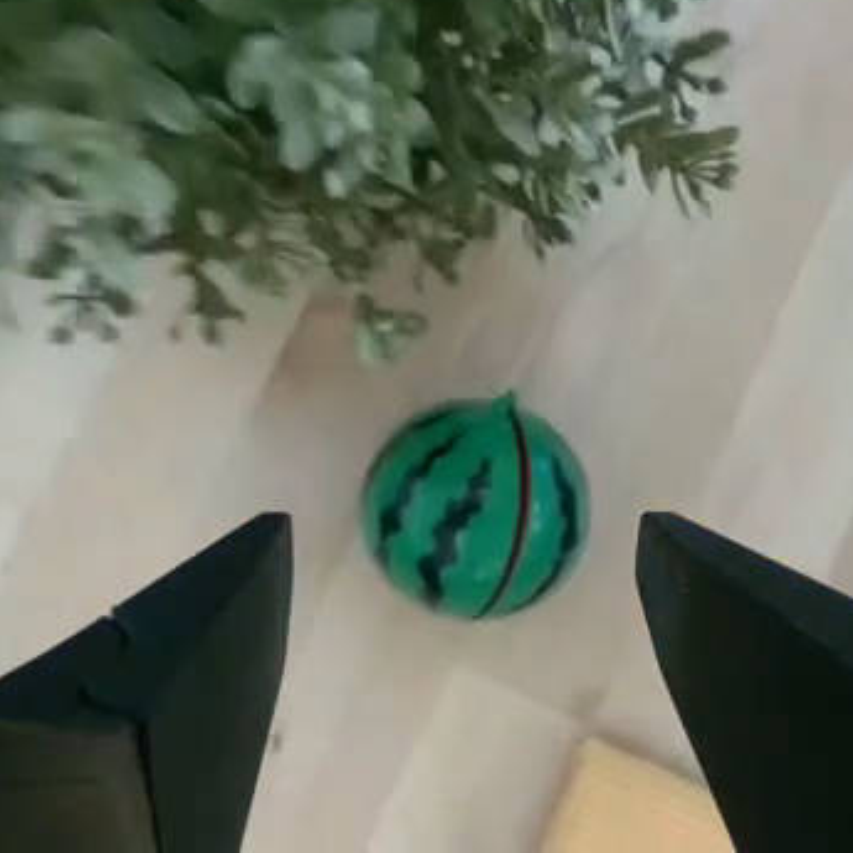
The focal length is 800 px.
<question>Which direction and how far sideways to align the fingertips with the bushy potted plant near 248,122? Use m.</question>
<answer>Left 0.032 m.</answer>
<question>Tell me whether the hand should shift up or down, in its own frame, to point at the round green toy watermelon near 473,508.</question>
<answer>Down.</answer>
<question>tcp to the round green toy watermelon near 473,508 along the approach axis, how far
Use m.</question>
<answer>0.084 m.</answer>
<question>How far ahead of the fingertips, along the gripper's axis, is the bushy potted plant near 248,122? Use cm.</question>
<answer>2.9 cm.</answer>
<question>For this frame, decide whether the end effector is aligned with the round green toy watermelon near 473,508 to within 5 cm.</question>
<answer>Yes.</answer>
